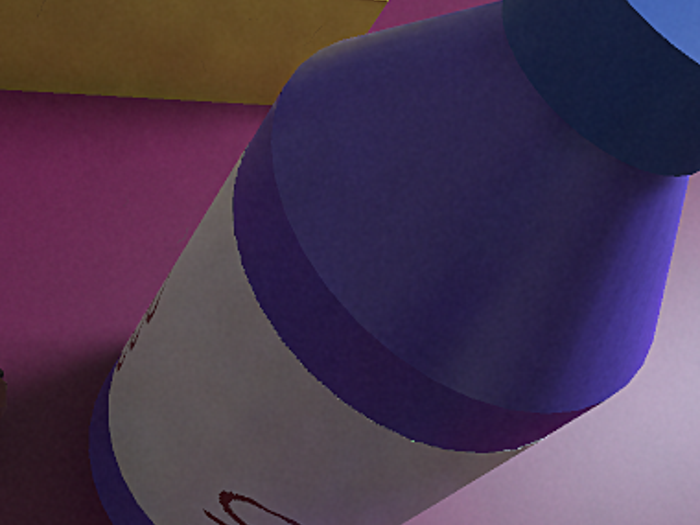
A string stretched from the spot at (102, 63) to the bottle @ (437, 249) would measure 14.1 cm.
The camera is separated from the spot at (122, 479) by 16.0 cm.
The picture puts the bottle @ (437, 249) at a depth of 10.0 cm.
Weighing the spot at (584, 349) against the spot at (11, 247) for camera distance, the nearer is the spot at (584, 349).
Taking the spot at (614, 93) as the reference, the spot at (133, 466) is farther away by 6.5 cm.
